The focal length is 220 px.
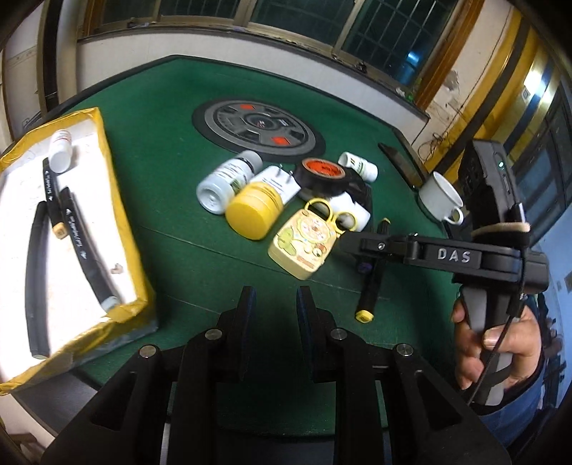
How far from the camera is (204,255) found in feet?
0.57

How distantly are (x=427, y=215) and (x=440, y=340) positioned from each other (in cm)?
24.2

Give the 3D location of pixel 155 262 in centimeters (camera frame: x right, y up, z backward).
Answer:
(-9.5, -2.2, -15.6)

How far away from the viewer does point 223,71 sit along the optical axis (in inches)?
20.17

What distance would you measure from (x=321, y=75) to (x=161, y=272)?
1419mm

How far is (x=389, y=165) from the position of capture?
42.9cm

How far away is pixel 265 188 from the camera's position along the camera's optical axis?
7.49 inches

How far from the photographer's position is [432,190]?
12.91 inches

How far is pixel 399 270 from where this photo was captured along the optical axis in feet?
0.78

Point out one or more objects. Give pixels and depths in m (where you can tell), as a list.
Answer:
- white cup (442, 199): 0.312 m
- round wheel-patterned mat (259, 125): 0.336 m
- cream cartoon tin (304, 247): 0.187 m
- small white bottle (62, 150)
- yellow-edged white tray (89, 196)

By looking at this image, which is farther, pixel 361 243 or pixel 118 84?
pixel 118 84

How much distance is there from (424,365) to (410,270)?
0.22 metres

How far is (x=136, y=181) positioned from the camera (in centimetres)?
19.8

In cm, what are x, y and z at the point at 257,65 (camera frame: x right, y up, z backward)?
(-10.6, 103.2, -105.9)

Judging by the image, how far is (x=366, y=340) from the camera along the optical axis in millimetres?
170

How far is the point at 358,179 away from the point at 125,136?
0.33 metres

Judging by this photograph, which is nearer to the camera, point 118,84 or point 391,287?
point 391,287

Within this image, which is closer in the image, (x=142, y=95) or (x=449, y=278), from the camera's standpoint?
(x=449, y=278)
